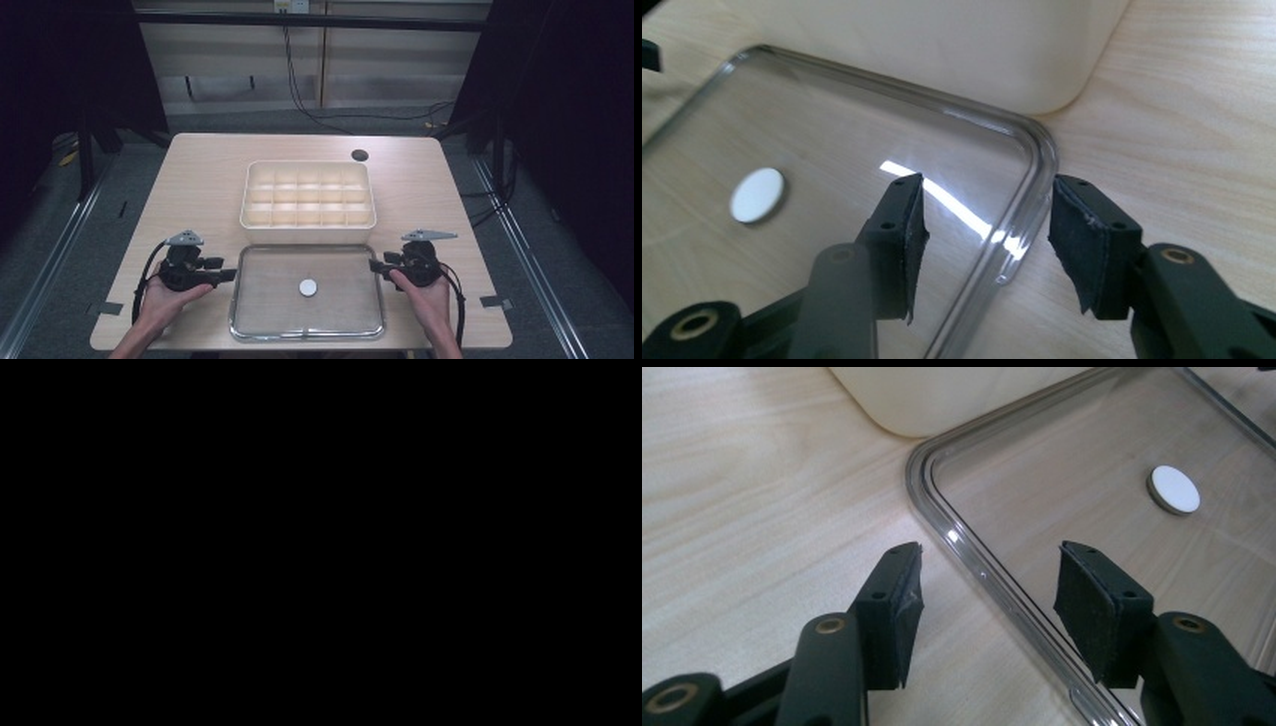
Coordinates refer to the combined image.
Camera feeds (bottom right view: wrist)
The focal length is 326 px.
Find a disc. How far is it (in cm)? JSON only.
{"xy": [1174, 489], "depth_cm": 21.0}
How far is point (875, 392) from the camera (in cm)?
14.6
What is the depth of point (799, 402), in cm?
15.8
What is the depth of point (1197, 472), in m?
0.236
